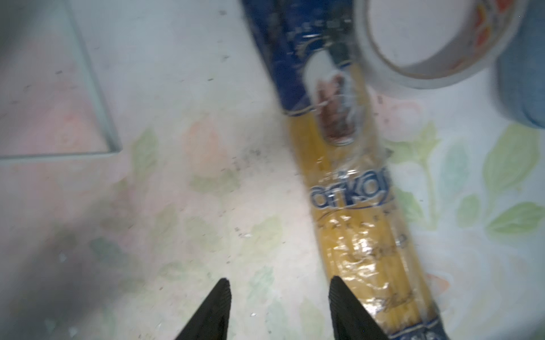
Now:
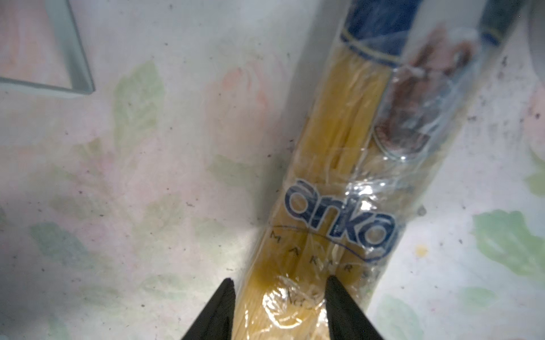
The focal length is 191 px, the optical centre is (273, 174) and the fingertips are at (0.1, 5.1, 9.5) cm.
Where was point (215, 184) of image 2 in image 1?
[194, 193]
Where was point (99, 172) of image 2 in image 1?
[127, 198]
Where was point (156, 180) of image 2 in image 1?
[159, 197]
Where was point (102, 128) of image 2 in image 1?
[127, 171]
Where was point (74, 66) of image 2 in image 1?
[108, 138]
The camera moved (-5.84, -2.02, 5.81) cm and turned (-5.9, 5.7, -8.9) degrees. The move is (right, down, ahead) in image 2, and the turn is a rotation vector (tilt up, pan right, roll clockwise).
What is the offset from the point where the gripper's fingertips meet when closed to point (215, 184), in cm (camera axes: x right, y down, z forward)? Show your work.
Same point in image 1: (194, 193)
Lens distortion: small
Corrected for the turn = (194, 193) rotated by (5.9, -5.7, 8.9) degrees = (170, 159)
Disparity in x = 170 - 215 = -45 px
Pixels from centre = 170 - 273 = -103 px
Depth = (focal length * move right - pixels from centre * move ahead) / disparity = (191 * (-5.84) - (-103) * 5.81) / (-45) = (-1115.44 - (-598.43)) / (-45) = -517.01 / (-45) = 11.5 cm
Right of the camera = (x - centre x) * depth / focal length = (215 - 273) * 11.5 / 191 = -3.5 cm
Down from the camera = (y - centre y) * depth / focal length = (184 - 174) * 11.5 / 191 = 0.6 cm
From the fingertips = (right, down, depth) - fingertips = (-3.5, 0.6, 11.5) - (0.1, 5.1, 9.5) = (-3.6, -4.5, 2.0) cm
Between the fingers? no
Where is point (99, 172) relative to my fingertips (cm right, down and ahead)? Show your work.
Same point in image 1: (127, 198)
Lens distortion: small, but non-square pixels can throw off triangulation
Estimated depth: about 12.5 cm
Right of the camera = (x - centre x) * depth / focal length = (99 - 273) * 12.5 / 191 = -11.4 cm
Down from the camera = (y - centre y) * depth / focal length = (172 - 174) * 12.5 / 191 = -0.1 cm
From the fingertips = (right, down, depth) - fingertips = (-11.4, -0.1, 12.5) - (0.1, 5.1, 9.5) = (-11.5, -5.2, 3.0) cm
Between the fingers? no
